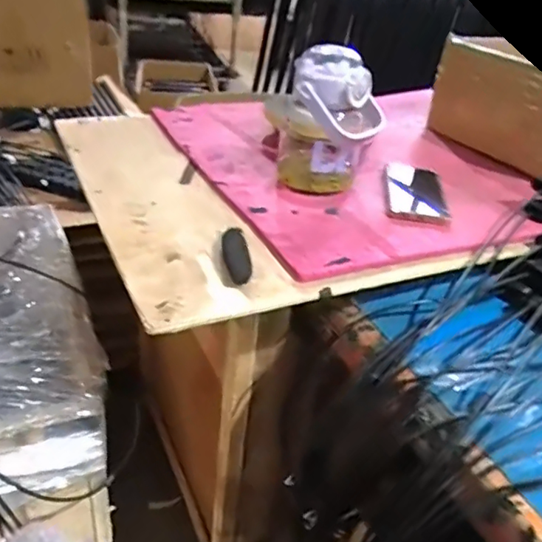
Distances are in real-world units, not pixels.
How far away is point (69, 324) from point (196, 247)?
22.7 centimetres

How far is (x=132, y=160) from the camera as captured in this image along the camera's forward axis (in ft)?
2.711

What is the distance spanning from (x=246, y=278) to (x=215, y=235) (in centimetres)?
8.7

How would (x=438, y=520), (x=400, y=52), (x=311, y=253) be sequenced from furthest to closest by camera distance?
(x=400, y=52) > (x=311, y=253) > (x=438, y=520)

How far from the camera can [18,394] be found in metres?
0.623

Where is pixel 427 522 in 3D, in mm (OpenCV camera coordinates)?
(131, 211, 465)

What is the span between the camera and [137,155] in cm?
84.7

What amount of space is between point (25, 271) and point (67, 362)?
0.204 meters

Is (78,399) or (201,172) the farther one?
(201,172)

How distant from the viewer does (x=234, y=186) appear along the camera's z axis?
730 mm

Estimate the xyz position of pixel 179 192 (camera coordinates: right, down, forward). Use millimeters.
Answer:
(-120, -103, 722)

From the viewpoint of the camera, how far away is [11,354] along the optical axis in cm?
68.6

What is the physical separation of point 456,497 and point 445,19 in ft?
7.264

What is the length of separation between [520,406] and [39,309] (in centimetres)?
60.2

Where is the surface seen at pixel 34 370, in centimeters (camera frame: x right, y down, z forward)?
(-28.3, 11.9, 65.9)

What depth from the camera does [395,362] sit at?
0.552 metres

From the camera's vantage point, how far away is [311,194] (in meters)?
0.722

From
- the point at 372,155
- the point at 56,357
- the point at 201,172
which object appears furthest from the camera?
the point at 372,155

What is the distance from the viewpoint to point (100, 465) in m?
0.649

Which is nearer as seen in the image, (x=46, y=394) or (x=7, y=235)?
(x=46, y=394)

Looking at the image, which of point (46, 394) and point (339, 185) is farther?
point (339, 185)

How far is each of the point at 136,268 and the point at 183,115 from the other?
444 millimetres

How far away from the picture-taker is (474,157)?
901 millimetres
